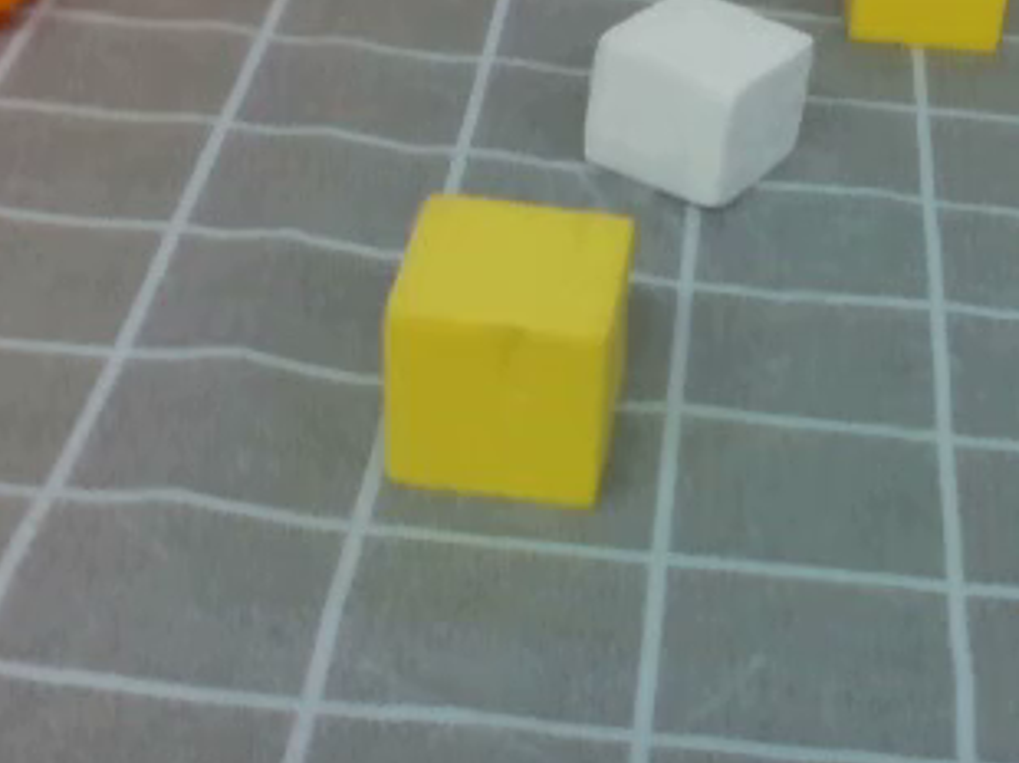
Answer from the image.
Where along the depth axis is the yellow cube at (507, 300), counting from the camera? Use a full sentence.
The distance from the camera to the yellow cube at (507, 300) comes out to 316 mm.
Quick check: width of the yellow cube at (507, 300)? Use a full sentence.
Edge to edge, the yellow cube at (507, 300) spans 38 mm.
